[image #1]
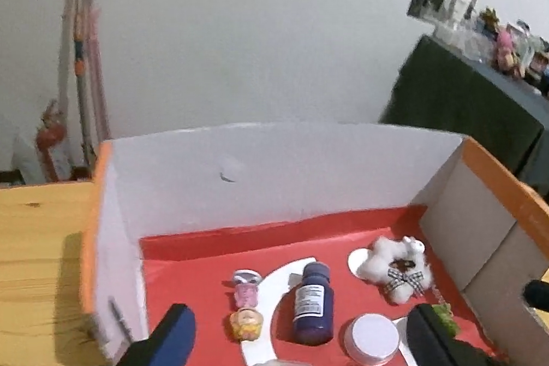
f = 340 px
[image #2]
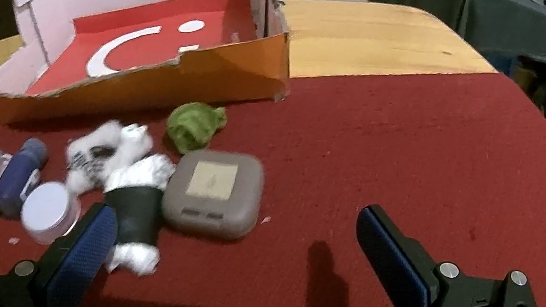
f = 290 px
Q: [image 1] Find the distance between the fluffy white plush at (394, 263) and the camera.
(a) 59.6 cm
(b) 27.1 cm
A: b
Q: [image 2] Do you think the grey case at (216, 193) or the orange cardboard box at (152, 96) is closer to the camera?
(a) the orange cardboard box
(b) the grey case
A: b
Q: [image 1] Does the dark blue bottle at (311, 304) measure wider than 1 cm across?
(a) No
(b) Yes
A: b
